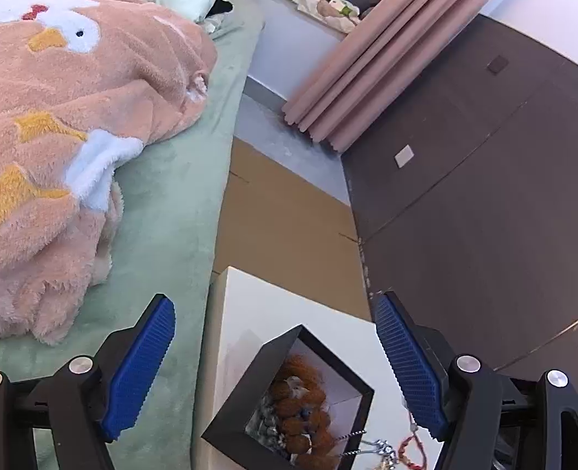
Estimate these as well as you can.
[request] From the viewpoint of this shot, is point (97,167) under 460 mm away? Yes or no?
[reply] Yes.
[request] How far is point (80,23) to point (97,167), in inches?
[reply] 8.1 in or so.
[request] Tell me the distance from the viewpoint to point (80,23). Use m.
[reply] It's 0.269 m away.
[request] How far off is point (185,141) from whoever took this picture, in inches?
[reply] Roughly 17.2 in.
